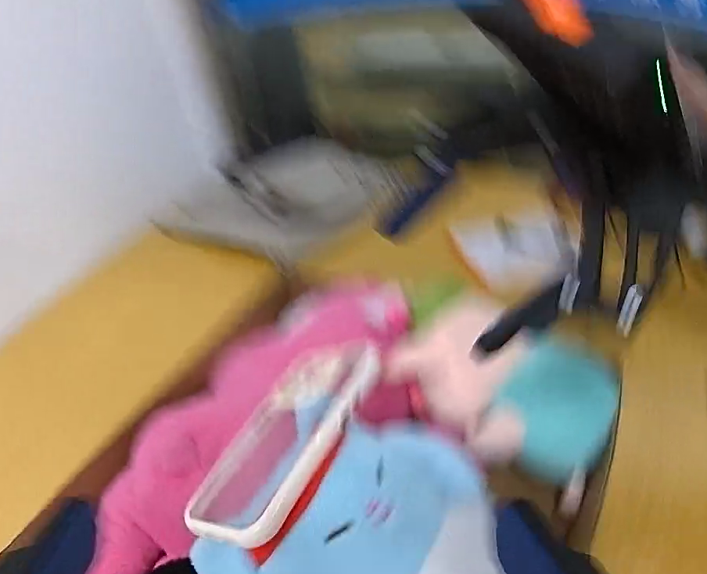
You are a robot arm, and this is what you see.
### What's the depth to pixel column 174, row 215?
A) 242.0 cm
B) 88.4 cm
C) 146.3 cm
B

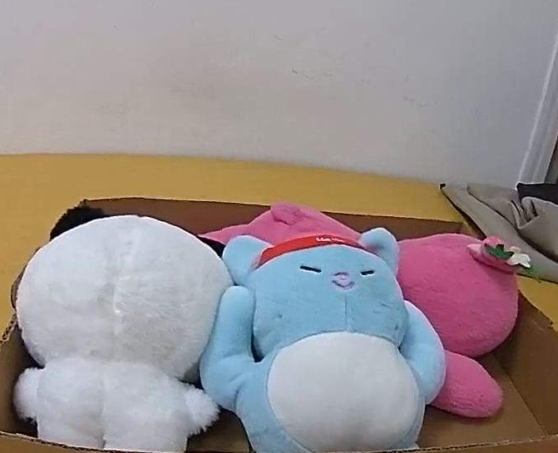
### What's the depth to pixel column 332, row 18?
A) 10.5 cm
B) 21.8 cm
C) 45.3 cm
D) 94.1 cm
D

